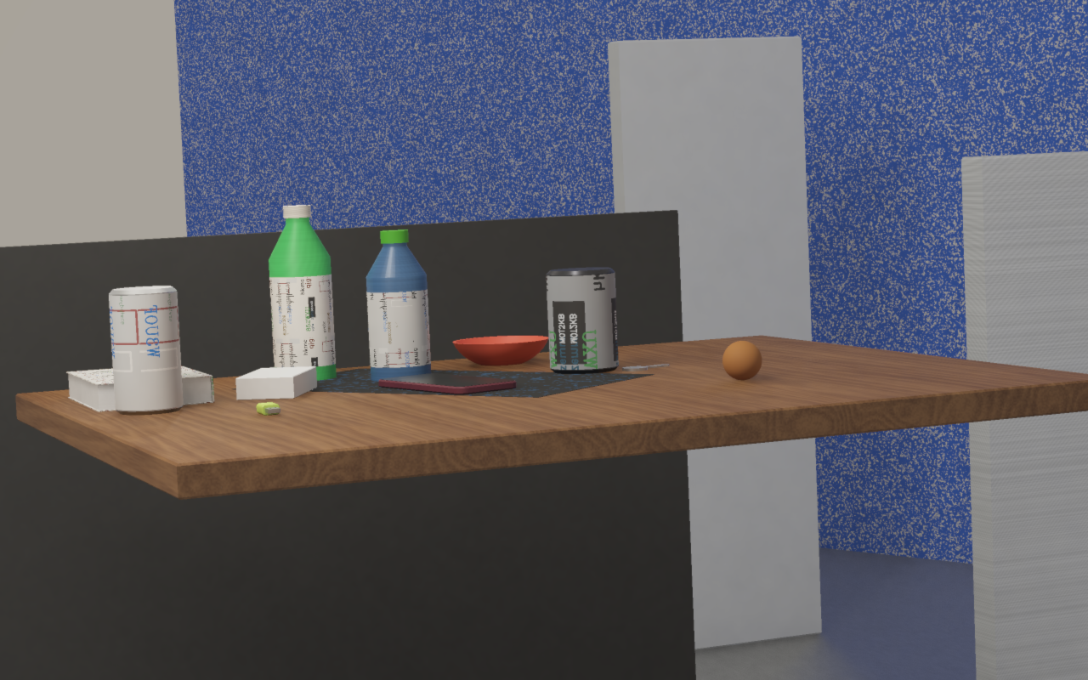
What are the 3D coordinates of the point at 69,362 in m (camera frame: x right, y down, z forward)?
(-0.572, 0.027, 2.862)

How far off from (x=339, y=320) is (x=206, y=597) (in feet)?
1.253

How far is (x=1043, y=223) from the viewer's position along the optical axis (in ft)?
13.362

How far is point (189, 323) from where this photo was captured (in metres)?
2.916

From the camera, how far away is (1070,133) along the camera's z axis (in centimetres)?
551.8

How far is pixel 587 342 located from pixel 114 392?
509 mm

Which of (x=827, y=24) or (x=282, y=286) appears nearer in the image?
(x=282, y=286)

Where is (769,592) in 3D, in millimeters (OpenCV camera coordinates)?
(476, 533, 5012)

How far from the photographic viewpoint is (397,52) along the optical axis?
7078mm

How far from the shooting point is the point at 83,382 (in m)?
2.433

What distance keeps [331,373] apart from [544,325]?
54.6cm

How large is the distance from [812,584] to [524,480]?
206.8 cm

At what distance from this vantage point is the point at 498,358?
2.659 meters

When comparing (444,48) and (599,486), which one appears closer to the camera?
(599,486)

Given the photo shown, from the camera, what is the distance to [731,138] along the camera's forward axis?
4.916m

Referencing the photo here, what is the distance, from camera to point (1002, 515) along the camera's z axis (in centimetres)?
407.5

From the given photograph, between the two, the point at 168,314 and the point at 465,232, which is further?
the point at 465,232
